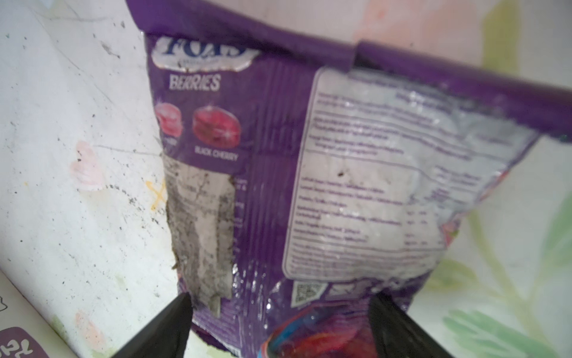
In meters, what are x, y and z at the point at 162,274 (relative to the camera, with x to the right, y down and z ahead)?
(-0.086, 0.057, 0.146)

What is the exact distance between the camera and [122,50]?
4.25 inches

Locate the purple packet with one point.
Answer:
(272, 173)

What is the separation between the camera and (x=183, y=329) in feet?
0.276

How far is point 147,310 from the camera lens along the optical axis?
0.164m

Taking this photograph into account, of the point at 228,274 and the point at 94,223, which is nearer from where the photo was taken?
the point at 228,274

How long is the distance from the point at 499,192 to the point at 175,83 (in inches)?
4.67

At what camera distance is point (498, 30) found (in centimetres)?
6.3

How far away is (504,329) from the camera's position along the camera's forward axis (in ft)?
0.276

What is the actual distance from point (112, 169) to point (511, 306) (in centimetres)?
22.1

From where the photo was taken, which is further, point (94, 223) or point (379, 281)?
point (94, 223)

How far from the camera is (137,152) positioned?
123mm

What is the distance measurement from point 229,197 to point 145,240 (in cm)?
11.3

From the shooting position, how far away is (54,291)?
0.210 metres

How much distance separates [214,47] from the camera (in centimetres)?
6.4

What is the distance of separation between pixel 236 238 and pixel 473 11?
0.340 feet

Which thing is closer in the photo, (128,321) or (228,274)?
(228,274)

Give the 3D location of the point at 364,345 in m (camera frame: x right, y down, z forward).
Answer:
(0.037, 0.063, 0.087)
